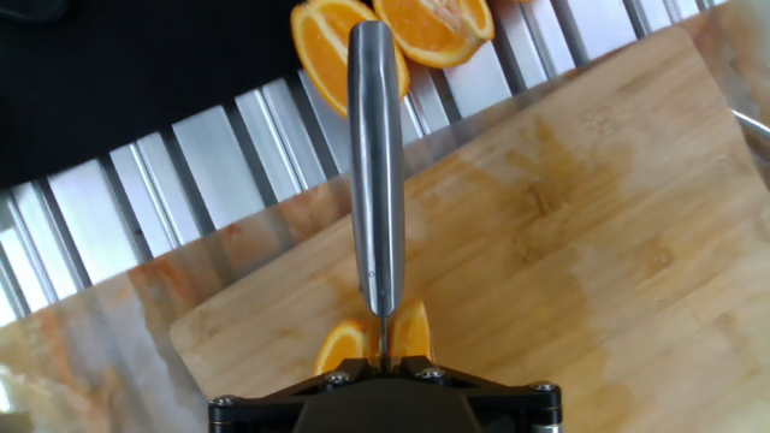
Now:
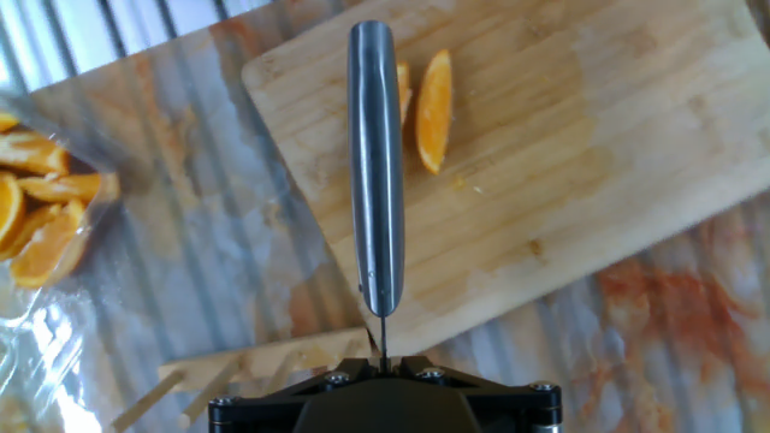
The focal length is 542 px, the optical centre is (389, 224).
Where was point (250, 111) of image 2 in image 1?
[186, 366]
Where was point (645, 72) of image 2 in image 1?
[661, 292]
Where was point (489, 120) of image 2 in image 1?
[479, 364]
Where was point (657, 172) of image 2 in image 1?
[686, 408]
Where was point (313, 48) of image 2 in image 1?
[256, 297]
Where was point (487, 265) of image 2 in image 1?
out of view
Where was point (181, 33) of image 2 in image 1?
[94, 281]
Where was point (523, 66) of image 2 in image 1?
[515, 297]
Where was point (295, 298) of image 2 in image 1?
out of view
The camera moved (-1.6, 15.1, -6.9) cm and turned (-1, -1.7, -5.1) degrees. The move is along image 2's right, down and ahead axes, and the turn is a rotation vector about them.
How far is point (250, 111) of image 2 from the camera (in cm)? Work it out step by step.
In image 1: (186, 366)
Lens distortion: small
Corrected for the turn = (186, 366) rotated by (1, 1.7, 5.1) degrees = (194, 337)
Disparity in y = 337 − 111 = 226 px
Pixels from centre = 337 − 224 = 113 px
Depth = (focal length × move down − pixels from centre × move ahead) / disparity = (542 × 15.1 − 113 × (-6.9)) / 226 = (8184.2 − (-779.7)) / 226 = 8963.9 / 226 = 39.7 cm
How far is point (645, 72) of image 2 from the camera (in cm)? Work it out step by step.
In image 1: (661, 292)
Lens distortion: small
Corrected for the turn = (661, 292) rotated by (1, 1.7, 5.1) degrees = (674, 308)
Disparity in y = 308 − 72 = 236 px
Pixels from centre = 308 − 224 = 84 px
Depth = (focal length × move down − pixels from centre × move ahead) / disparity = (542 × 15.1 − 84 × (-6.9)) / 236 = (8184.2 − (-579.6)) / 236 = 8763.8 / 236 = 37.1 cm
